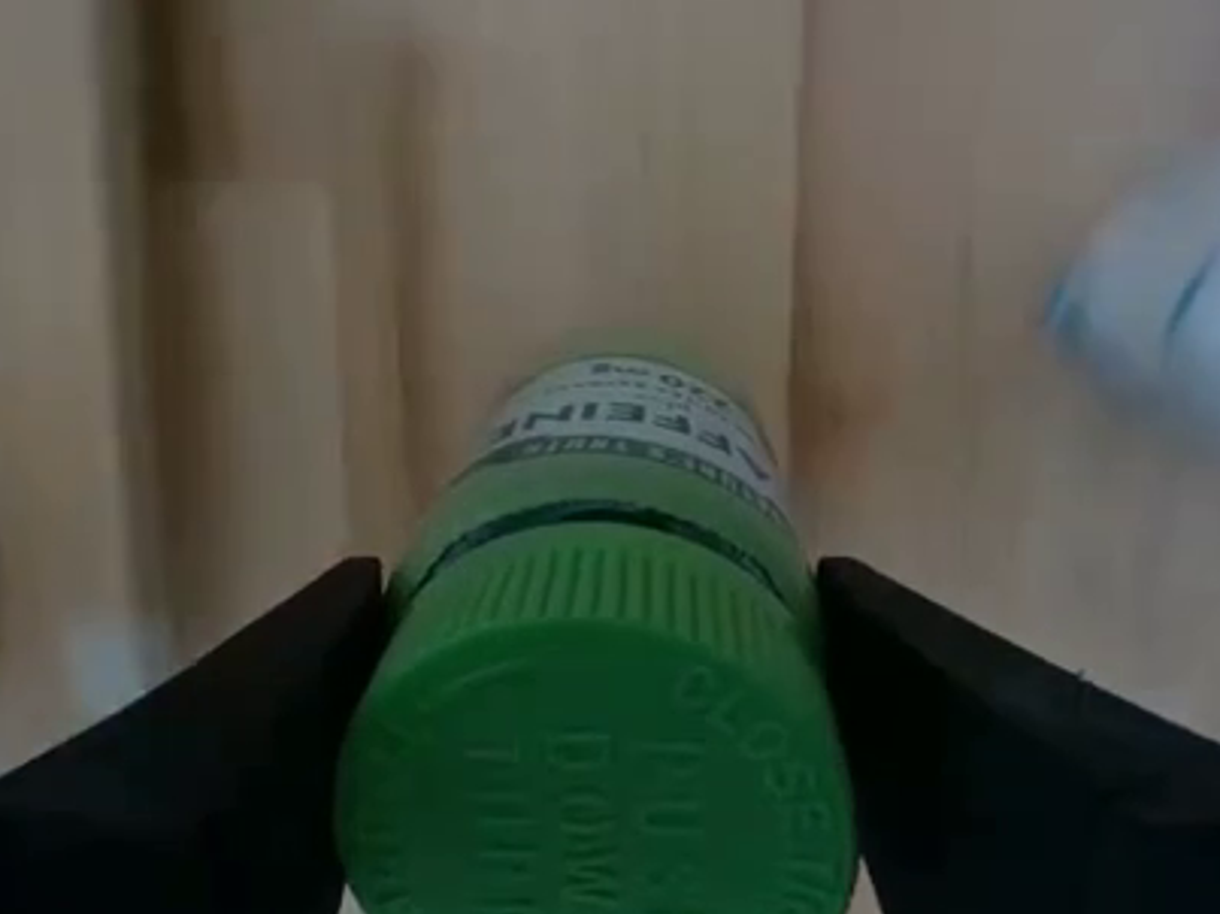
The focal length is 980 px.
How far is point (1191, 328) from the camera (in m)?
0.129
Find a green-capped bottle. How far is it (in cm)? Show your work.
Position in the image: (594, 709)
Opposite edges: (376, 668), (818, 668)
Apparent span = 818 - 376 = 442 px
True span ≈ 3.7 cm
Distance from the camera = focal length × true span / apparent span = 980 × 3.7 / 442 = 8.2 cm
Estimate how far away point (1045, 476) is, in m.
0.193
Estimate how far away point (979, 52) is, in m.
0.181
